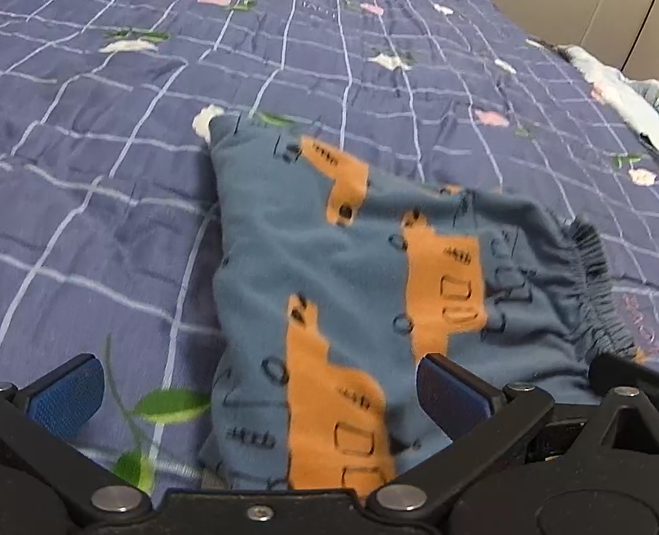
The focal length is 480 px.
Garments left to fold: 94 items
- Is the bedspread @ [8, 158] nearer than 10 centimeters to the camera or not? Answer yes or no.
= No.
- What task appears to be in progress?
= Folding a garment.
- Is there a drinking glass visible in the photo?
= No, there is no drinking glass visible in the photo.
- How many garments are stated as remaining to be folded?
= There are 94 items remaining to be folded.
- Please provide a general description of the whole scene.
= A blue garment with orange vehicle-like shapes lies folded on a purple bedspread patterned with pale grid lines, flowers and leaves. The dark jaws of a gripper are visible along the bottom edge, and a beige surface appears in the upper right corner.
